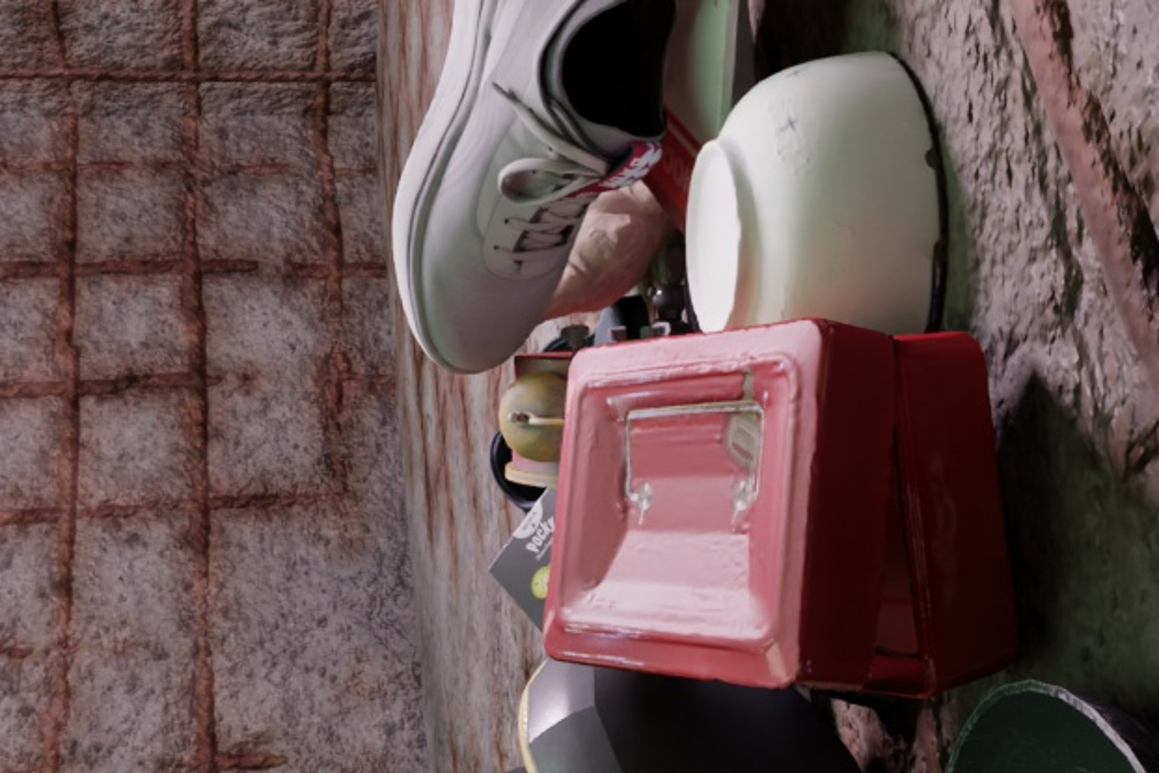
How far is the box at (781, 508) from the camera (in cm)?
62.2
